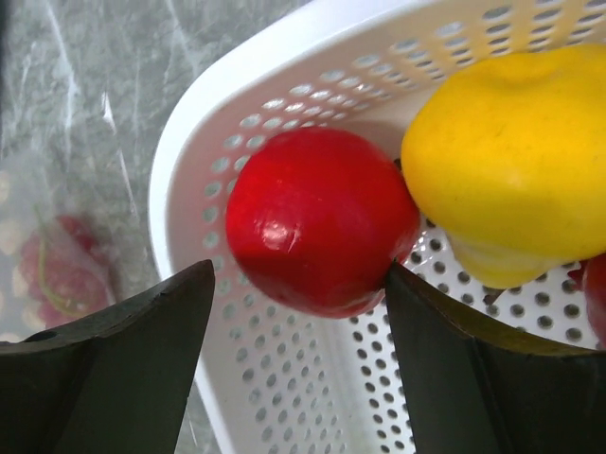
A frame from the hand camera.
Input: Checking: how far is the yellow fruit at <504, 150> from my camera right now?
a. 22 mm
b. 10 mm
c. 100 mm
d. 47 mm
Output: c
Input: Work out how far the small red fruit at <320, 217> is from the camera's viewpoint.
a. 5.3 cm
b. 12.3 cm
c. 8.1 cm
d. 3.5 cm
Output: b
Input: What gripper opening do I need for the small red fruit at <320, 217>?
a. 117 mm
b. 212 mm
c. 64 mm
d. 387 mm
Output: c
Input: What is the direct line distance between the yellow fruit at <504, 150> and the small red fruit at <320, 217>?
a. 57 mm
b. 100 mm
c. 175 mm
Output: a
